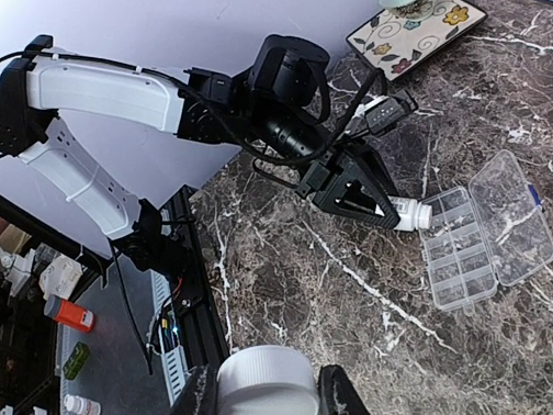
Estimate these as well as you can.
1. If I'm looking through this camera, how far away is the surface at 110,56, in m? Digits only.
0.586
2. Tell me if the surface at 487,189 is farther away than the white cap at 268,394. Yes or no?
yes
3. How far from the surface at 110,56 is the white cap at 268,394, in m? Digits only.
0.660
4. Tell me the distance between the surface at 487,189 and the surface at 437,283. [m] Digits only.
0.120
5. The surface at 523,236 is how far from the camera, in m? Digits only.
0.322
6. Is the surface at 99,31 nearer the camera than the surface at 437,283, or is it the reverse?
surface at 437,283
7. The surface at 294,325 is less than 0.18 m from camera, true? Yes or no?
no
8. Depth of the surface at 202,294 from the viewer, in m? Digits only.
0.564
